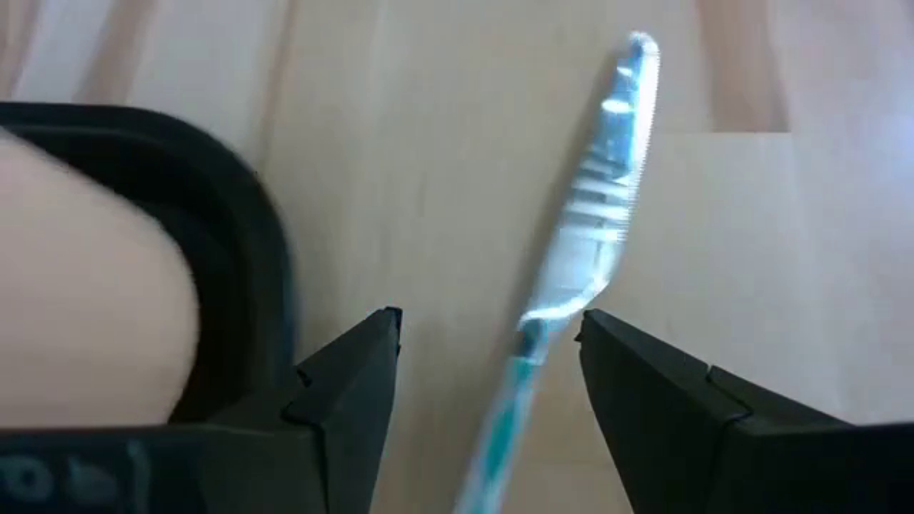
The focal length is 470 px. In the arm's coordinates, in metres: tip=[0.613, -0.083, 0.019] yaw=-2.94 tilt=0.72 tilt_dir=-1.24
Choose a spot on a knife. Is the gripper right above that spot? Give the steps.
Knife: pixel (591, 229)
Spot straight below the gripper: (501, 347)
Offset right in the image ~ 0.027 m
Offset up in the image ~ 0.034 m
Image right, in the arm's axes = (cos(yaw), sin(yaw)) = (cos(-2.94), sin(-2.94)) = (-0.980, -0.200)
Image up, in the arm's axes = (-sin(yaw), cos(yaw)) = (0.200, -0.980)
Move = offset right * image right + offset up * image up = 0.027 * (-0.980, -0.200) + 0.034 * (0.200, -0.980) = (-0.020, -0.039) m
Target = tip + move = (0.613, -0.083) + (-0.020, -0.039) = (0.593, -0.122) m
Distance to move = sqrt((-0.020)**2 + (-0.039)**2) = 0.044 m
Lined up (within 0.02 m)? 0.044 >= 0.02, so no
